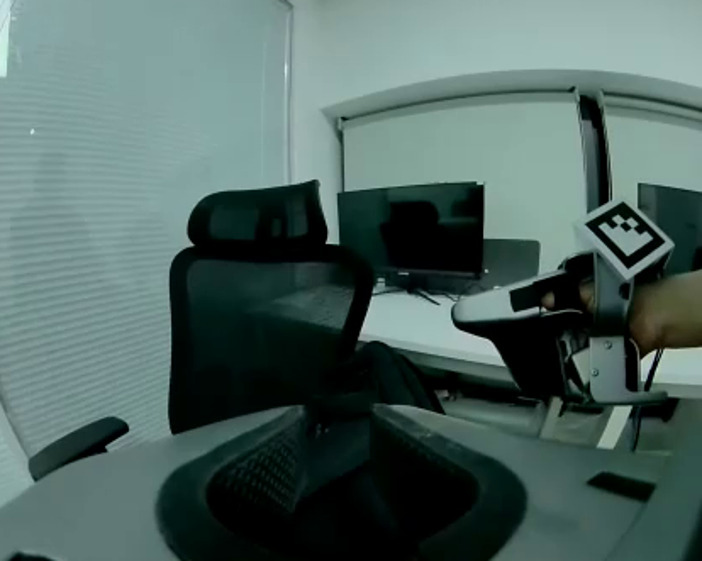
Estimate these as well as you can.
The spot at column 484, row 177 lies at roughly 1221 mm from the camera.
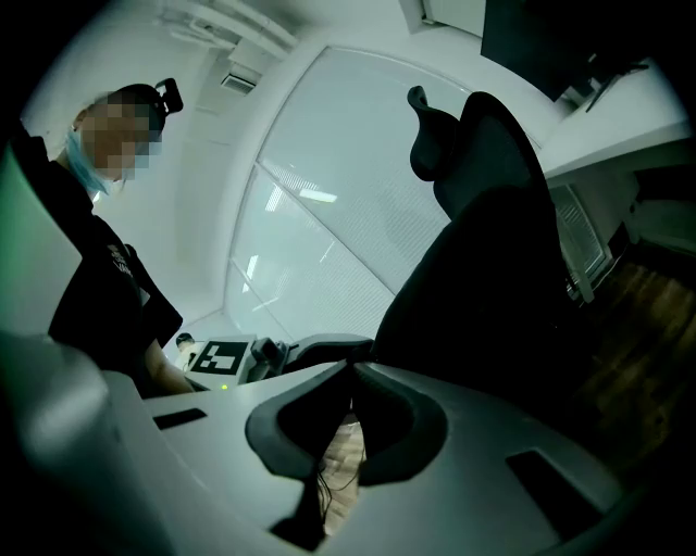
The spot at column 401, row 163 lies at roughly 773 mm from the camera.
